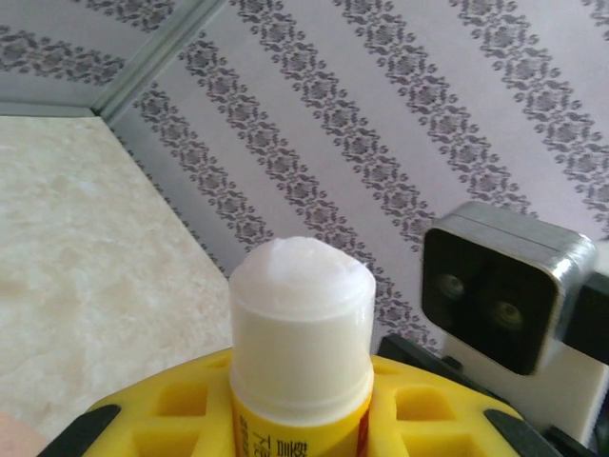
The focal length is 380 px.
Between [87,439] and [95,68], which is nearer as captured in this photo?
[87,439]

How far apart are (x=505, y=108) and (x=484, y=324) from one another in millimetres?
589

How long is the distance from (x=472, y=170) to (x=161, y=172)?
22.93 inches

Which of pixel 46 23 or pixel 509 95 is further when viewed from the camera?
pixel 509 95

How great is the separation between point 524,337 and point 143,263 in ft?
1.77

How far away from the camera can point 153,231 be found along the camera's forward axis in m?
0.62

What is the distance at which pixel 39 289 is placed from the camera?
1.332 ft

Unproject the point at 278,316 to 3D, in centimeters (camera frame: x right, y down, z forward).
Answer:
(-0.3, 1.3, 5.6)

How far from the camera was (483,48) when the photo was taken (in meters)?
0.58

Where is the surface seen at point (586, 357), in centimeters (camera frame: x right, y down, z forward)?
(8.4, 3.7, 10.8)

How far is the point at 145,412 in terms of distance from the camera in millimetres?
63

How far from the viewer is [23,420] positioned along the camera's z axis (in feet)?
1.07

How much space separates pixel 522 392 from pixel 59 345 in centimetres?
42.4

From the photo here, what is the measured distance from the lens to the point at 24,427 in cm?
32.5

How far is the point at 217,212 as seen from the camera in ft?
2.46

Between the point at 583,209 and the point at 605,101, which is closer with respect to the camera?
the point at 605,101

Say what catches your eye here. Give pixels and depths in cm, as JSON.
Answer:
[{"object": "glue stick", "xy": [300, 324], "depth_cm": 5.6}]

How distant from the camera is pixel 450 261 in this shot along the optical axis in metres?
0.12
